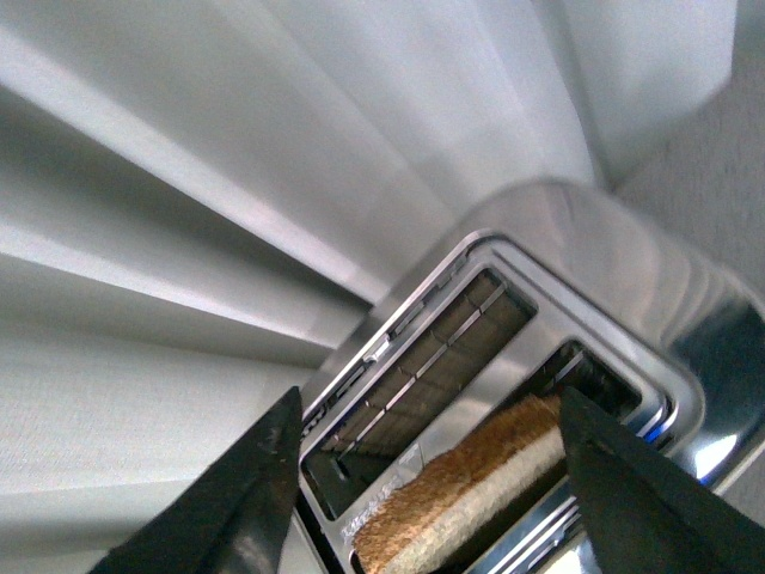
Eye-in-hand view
Prompt: How far sideways must you move the gripper to be aligned with the toaster seen at x=554, y=289 (centimetres)? A rough figure will do. Answer in a sentence.
Response: The left/right gap between the gripper fingers and the toaster seen at x=554, y=289 measures 7 cm to the right.

Prompt: How far forward of the tool tip is the toaster seen at x=554, y=289, along the tool axis (centimetres)? A rough figure will do. Answer in a sentence.
Response: Counting only the direction the gripper points, the toaster seen at x=554, y=289 is ahead of the jaw tips by 10 cm.

